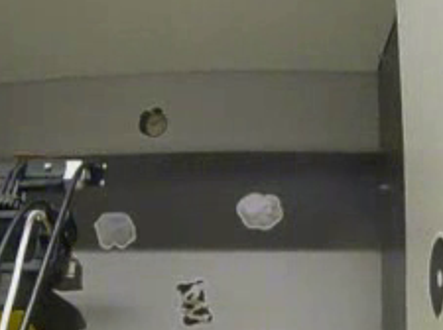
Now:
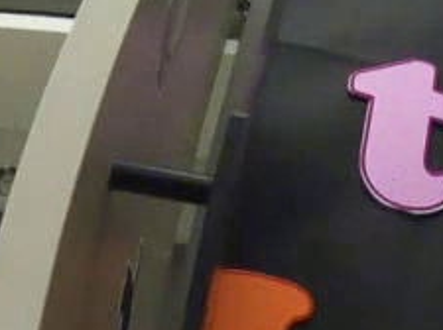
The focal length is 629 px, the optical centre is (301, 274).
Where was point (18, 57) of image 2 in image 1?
out of view
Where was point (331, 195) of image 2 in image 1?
out of view
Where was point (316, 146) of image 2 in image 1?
hidden
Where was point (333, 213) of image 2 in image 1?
out of view
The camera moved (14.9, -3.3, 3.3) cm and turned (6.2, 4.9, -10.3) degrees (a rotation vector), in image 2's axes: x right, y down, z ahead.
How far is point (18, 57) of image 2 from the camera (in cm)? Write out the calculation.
In image 1: out of view, so can't triangulate
Estimated depth ≈ 50.1 cm
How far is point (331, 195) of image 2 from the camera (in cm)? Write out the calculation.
In image 1: out of view, so can't triangulate
Estimated depth ≈ 87.5 cm
